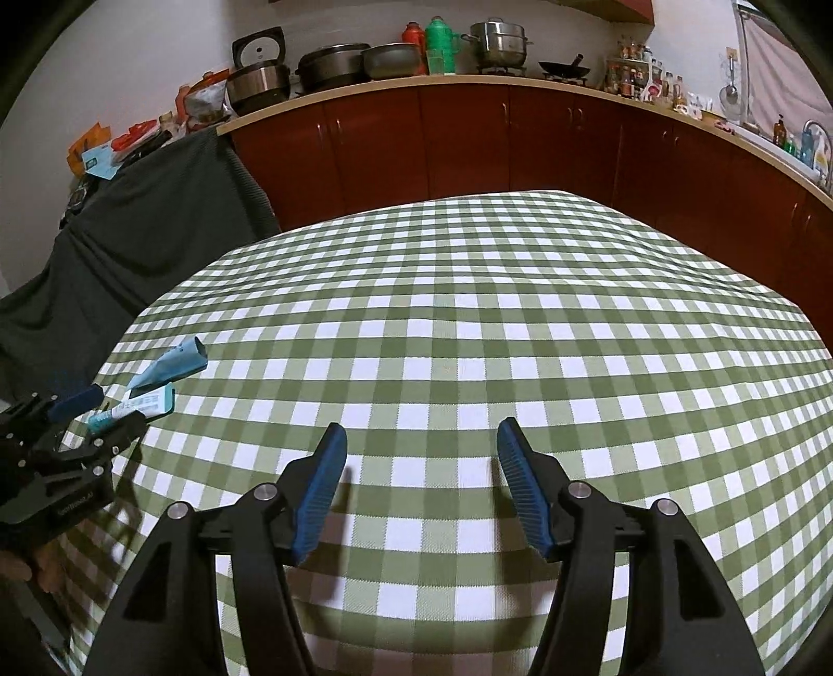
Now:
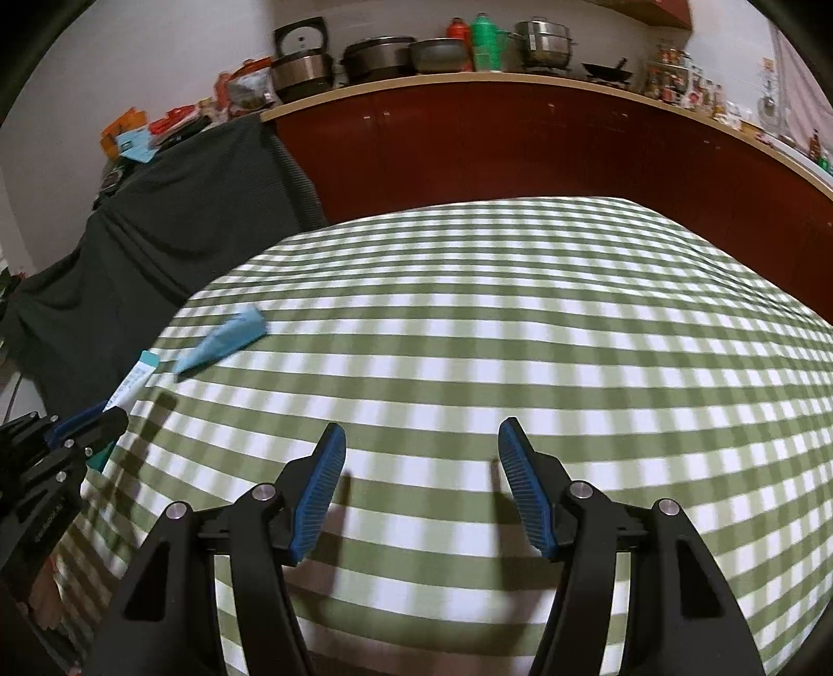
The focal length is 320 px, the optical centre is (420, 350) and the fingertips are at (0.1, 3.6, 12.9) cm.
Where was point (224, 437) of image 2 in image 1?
[209, 449]
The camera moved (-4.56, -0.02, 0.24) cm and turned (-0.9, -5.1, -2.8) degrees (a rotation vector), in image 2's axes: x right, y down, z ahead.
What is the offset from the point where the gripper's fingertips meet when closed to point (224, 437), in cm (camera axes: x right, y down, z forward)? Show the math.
Same point in image 1: (209, 449)
Lens distortion: too large to triangulate
Estimated depth: about 14.8 cm
Right of the camera: about -10.8 cm
Down from the camera: about 4.8 cm
From the fingertips = (right, down, depth) - fingertips = (-10.8, 4.8, 14.8) - (0.1, 3.6, 12.9) = (-10.9, 1.2, 1.9) cm
Between the fingers? no
